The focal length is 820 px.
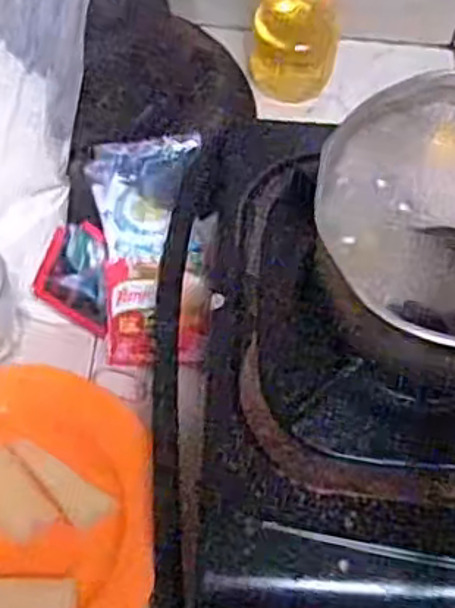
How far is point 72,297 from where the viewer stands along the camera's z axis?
634 millimetres

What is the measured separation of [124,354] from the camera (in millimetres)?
622

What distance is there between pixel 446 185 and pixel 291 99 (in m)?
0.316

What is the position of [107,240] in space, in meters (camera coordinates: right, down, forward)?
(-0.091, -0.049, 0.633)

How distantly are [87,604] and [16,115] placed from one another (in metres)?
0.330

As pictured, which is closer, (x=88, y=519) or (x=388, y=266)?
(x=388, y=266)

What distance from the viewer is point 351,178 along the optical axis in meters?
0.461

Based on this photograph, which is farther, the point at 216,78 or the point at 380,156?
the point at 216,78

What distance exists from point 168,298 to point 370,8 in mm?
352

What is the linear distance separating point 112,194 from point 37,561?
0.272m

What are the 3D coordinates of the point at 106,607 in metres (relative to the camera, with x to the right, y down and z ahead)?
(-0.080, 0.202, 0.549)

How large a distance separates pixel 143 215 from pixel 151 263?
40mm

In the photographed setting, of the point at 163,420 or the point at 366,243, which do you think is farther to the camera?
the point at 163,420

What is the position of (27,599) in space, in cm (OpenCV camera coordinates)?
(-12.6, 18.7, 52.2)

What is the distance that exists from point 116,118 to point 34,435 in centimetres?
24.6

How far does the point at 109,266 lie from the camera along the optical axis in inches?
24.85

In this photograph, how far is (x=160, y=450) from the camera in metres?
0.552

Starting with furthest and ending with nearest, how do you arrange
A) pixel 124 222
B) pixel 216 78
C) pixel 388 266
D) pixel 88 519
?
1. pixel 216 78
2. pixel 124 222
3. pixel 88 519
4. pixel 388 266

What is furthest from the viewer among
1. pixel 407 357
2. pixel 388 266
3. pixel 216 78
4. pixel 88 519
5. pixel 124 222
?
pixel 216 78

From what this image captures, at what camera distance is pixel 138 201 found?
63.7cm

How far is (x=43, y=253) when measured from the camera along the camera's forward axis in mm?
607

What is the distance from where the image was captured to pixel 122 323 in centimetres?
62.0

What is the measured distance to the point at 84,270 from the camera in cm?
63.9
